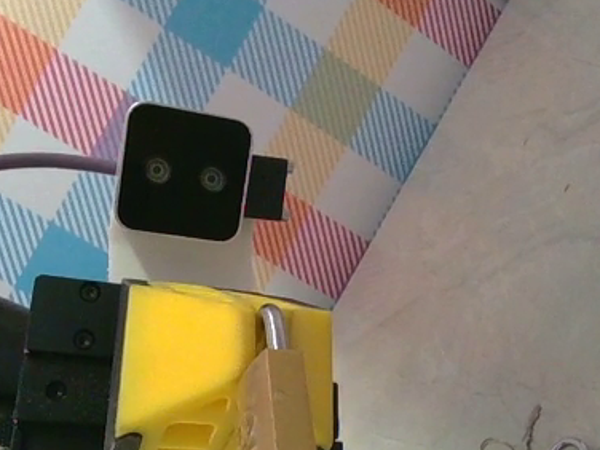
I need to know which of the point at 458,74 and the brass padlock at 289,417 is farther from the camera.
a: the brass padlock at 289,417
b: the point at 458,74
b

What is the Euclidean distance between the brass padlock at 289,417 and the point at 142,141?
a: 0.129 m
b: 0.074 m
a

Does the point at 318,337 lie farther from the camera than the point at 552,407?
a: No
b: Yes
a

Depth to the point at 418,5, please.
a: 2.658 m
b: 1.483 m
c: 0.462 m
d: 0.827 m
d

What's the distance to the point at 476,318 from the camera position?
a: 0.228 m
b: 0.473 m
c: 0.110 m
b

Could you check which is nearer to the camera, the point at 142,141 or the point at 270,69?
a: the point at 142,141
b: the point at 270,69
a

